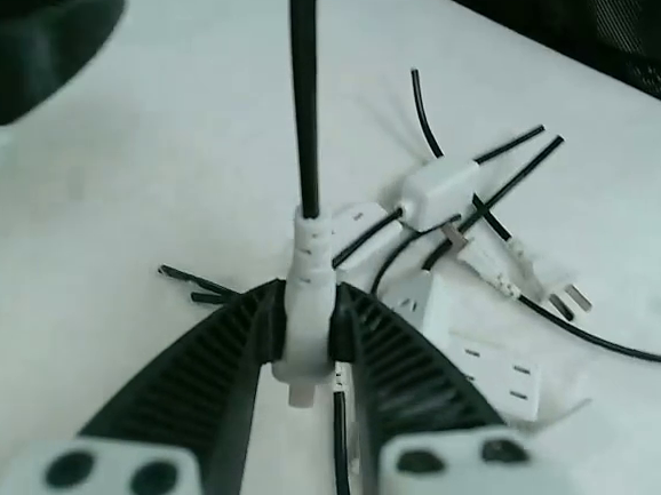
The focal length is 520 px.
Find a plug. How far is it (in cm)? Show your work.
Location: (438, 192)
Opposite edges: (404, 209), (479, 169)
Size in pixels = √((479 - 404)² + (209 - 169)²) = 85 px
Physical size ≈ 5.1 cm
Depth = focal length × physical size / size in pixels = 520 × 5.1 / 85 = 31.2 cm
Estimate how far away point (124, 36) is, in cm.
40.0
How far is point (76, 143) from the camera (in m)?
0.323
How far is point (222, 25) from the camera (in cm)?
41.8
